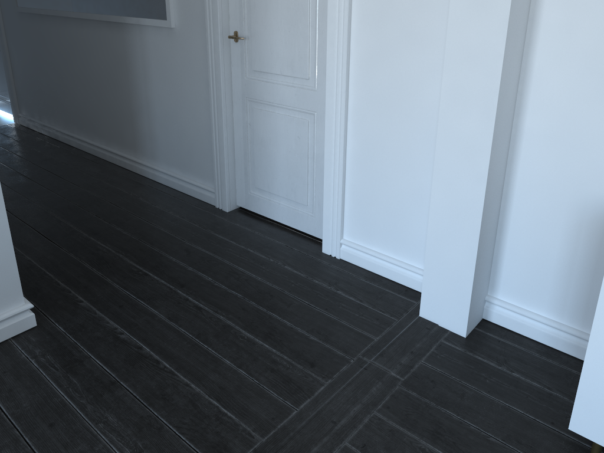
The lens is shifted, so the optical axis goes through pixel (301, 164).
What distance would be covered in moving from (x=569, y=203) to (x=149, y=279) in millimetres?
1968

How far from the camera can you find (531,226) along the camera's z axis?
2122 mm

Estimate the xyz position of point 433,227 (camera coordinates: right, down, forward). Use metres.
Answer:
(0.56, 0.27, 2.20)

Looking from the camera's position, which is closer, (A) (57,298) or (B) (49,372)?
(B) (49,372)

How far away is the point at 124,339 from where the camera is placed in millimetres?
2207

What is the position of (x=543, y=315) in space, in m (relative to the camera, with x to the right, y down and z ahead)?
(1.02, 0.64, 2.18)

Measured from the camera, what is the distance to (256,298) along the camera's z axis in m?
2.50

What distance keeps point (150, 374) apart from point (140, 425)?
0.25 metres

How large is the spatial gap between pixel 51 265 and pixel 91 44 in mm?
2010

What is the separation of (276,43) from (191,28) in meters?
0.67

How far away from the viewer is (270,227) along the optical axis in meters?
3.20

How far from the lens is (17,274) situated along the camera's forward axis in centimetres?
219

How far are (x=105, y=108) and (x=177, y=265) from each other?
1954 mm

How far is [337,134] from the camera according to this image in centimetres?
264

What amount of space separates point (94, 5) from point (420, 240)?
296 centimetres

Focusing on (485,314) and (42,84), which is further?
(42,84)

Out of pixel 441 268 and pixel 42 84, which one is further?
pixel 42 84

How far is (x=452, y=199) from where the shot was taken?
2.10 m

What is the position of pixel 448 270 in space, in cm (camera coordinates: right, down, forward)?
(62, 45, 220)

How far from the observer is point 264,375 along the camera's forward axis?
2.01 m

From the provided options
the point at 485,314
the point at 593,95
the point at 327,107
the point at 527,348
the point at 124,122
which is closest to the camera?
the point at 593,95

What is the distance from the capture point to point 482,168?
6.52 feet

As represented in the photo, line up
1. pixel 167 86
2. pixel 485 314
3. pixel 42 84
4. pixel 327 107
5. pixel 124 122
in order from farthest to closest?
pixel 42 84
pixel 124 122
pixel 167 86
pixel 327 107
pixel 485 314
